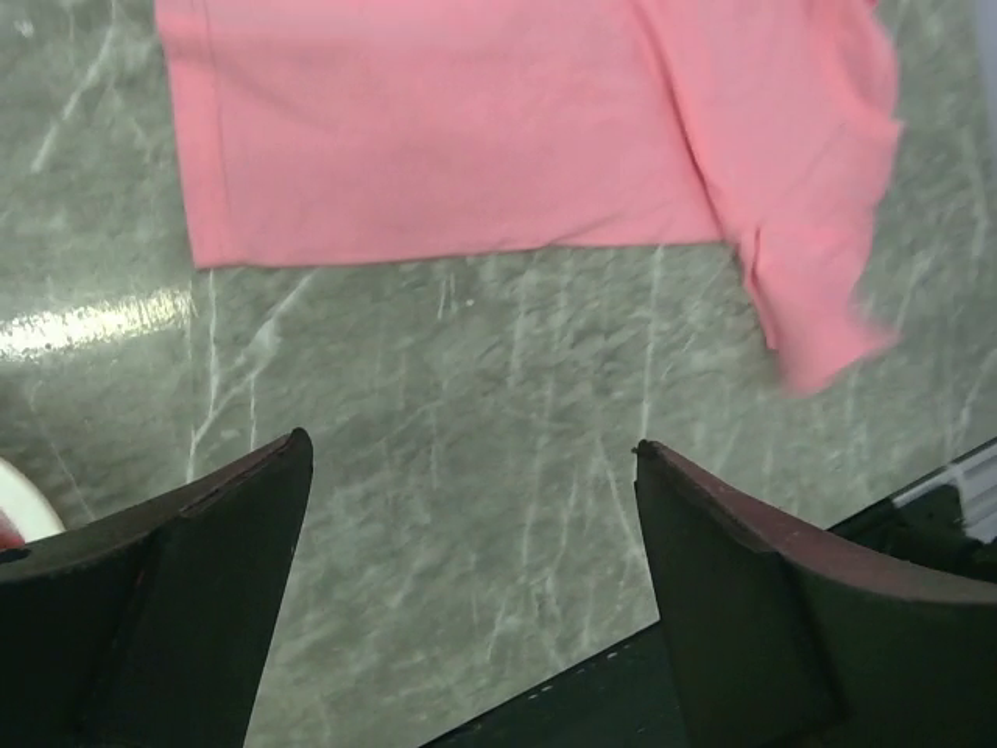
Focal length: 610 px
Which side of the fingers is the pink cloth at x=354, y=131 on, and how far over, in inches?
3.1 to the left
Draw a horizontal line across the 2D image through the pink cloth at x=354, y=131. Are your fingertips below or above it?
below
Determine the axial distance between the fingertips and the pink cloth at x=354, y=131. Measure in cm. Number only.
24.9
